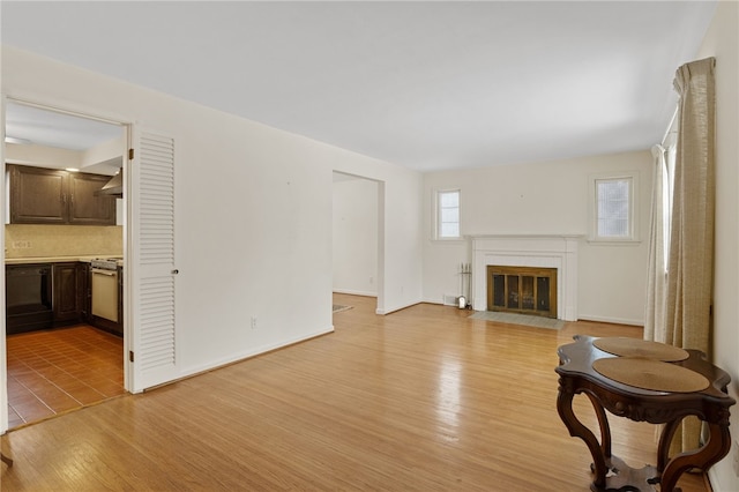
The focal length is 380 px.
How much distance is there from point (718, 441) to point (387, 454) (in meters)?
1.54

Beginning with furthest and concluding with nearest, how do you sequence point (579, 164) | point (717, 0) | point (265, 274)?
point (579, 164) → point (265, 274) → point (717, 0)

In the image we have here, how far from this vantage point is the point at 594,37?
2359 millimetres

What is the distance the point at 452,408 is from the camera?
284cm

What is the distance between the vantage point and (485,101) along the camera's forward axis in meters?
3.45

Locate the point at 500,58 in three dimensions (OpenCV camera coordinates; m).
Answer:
(0.91, -1.31, 2.62)

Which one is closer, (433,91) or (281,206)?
(433,91)

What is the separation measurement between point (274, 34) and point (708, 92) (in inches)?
97.4

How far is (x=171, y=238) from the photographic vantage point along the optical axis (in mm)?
3311

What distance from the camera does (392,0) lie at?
1.99 m

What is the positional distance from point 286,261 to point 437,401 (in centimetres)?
237

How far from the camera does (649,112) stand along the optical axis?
379 centimetres

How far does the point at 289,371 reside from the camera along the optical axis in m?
3.63

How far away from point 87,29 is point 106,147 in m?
3.31

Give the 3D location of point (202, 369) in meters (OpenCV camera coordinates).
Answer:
(-1.58, 1.16, 3.57)

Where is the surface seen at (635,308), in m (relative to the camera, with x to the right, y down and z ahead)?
(3.87, 0.92, 5.48)

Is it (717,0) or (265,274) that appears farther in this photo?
(265,274)

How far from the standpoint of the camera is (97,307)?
5184 millimetres

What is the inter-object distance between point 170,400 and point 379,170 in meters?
4.32

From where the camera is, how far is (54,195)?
5.41 meters

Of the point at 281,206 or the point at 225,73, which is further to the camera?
the point at 281,206

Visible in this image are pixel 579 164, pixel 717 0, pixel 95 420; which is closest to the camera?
pixel 717 0

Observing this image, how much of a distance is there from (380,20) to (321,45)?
474 millimetres
